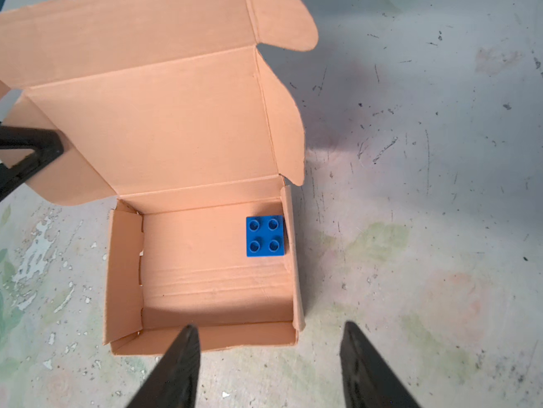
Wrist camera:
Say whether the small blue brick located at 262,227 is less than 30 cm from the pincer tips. yes
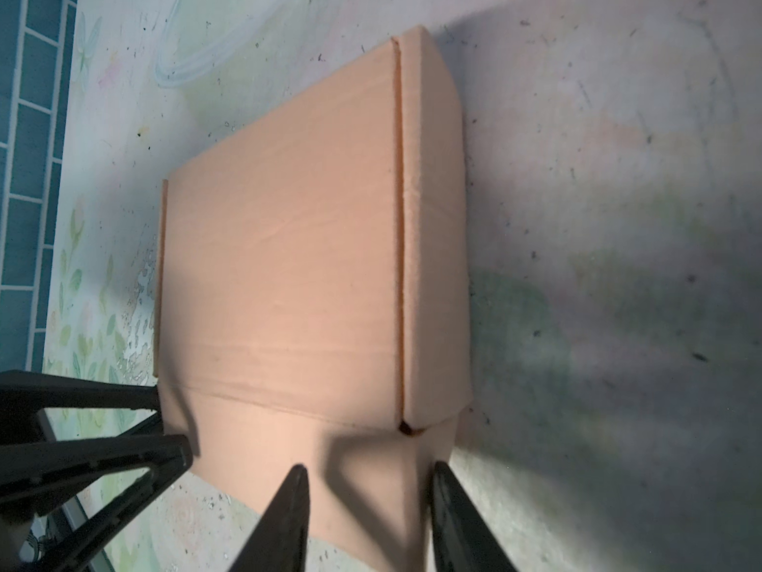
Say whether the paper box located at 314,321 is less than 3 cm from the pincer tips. no
